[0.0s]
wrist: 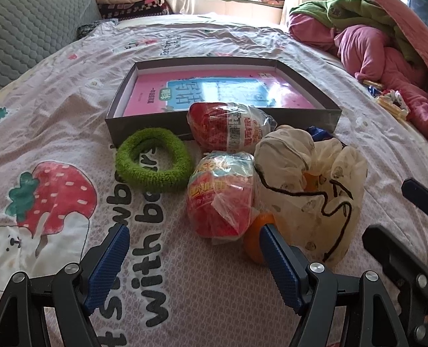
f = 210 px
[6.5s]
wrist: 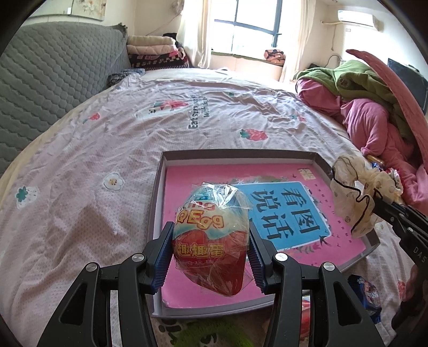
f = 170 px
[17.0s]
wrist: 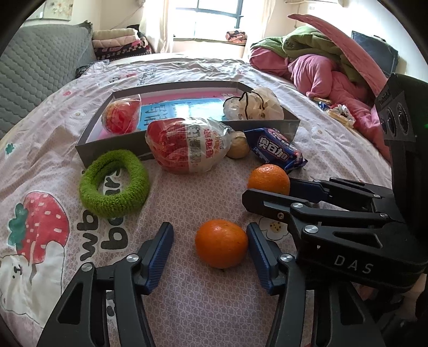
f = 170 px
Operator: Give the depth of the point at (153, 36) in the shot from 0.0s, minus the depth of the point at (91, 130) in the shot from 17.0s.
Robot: 41.2 cm
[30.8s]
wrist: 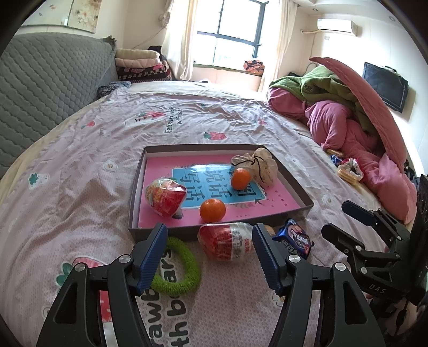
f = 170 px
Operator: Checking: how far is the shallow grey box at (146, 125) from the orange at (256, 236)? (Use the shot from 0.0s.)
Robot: 15.3 cm
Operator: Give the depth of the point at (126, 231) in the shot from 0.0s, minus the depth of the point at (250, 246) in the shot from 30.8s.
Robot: -7.2 cm
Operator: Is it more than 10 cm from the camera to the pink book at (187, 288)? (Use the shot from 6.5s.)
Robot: Yes
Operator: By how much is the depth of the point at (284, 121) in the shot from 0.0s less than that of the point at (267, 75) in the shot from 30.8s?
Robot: 217.3 cm
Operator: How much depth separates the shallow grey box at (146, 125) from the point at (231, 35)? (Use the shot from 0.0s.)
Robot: 41.8 cm
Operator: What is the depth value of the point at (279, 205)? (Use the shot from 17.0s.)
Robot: 10.5 cm
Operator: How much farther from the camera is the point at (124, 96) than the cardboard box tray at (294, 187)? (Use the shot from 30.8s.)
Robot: 46.1 cm
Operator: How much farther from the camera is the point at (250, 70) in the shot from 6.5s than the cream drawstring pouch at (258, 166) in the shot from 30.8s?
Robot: 194.9 cm
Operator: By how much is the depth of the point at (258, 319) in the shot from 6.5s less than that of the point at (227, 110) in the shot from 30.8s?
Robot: 58.7 cm
